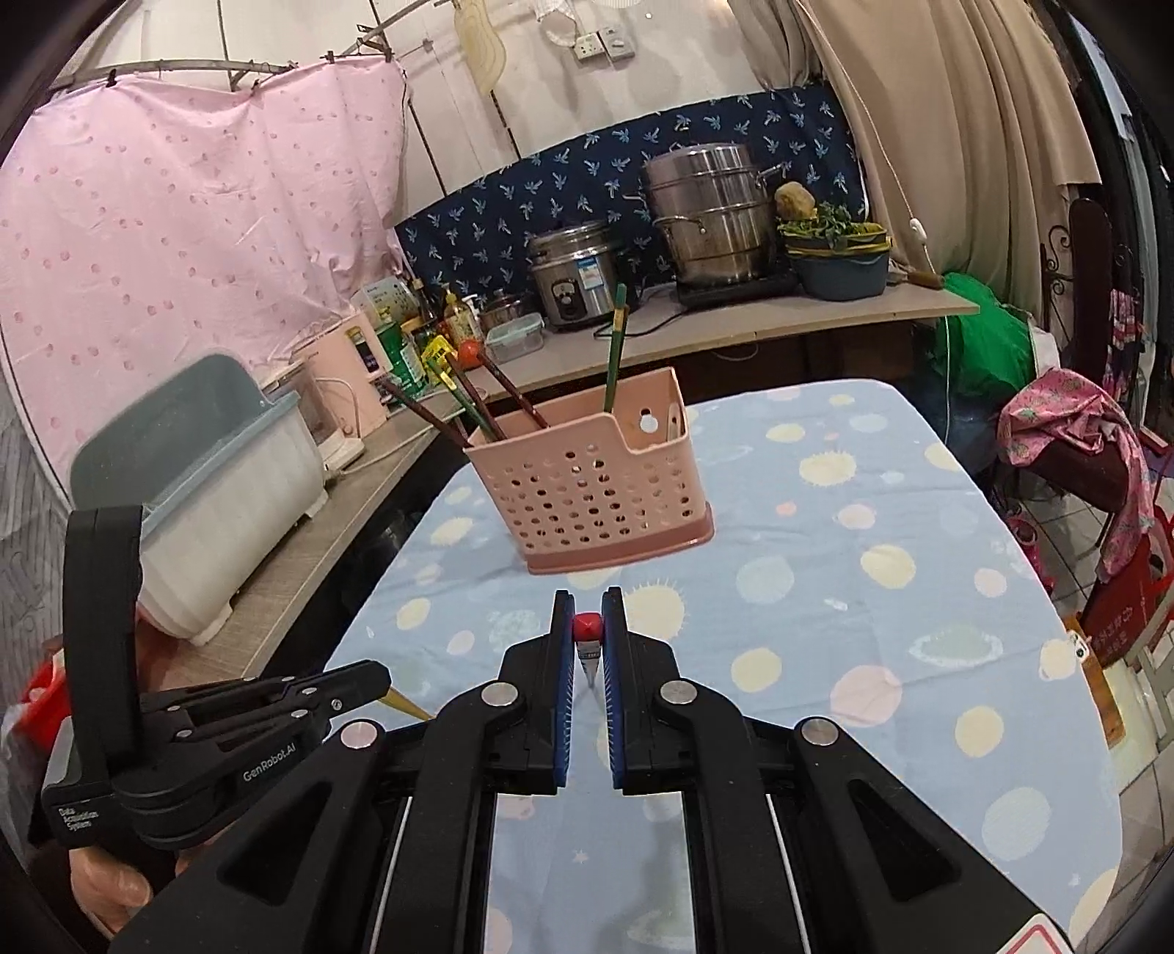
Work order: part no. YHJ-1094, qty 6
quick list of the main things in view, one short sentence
There's a perforated basket with pencils, a spotted blue tablecloth, a rice cooker, a steamer pot, a pink curtain and two black grippers.
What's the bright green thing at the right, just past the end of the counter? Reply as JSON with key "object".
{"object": "green plastic bag"}
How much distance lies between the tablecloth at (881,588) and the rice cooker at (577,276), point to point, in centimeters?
96.0 cm
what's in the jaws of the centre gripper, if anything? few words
a small red-ended object with a pointed tip
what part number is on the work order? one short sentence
The part number is YHJ-1094.
